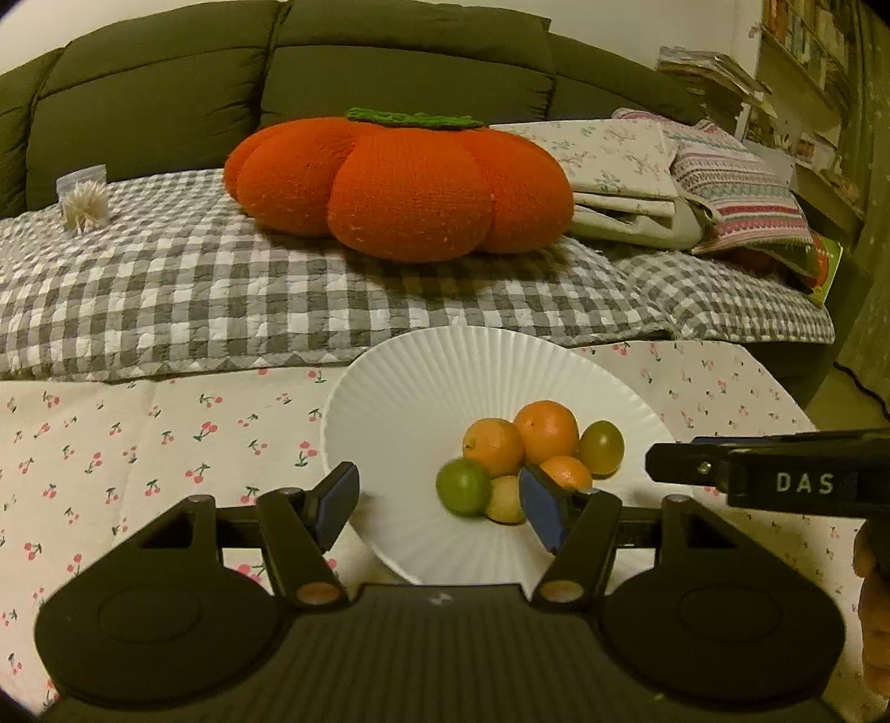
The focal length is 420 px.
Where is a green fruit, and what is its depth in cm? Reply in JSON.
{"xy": [461, 483], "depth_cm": 19.6}
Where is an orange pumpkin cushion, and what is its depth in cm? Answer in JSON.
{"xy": [400, 194], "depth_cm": 28.2}
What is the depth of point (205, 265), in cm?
29.1
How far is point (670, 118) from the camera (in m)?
0.81
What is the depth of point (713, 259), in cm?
55.9
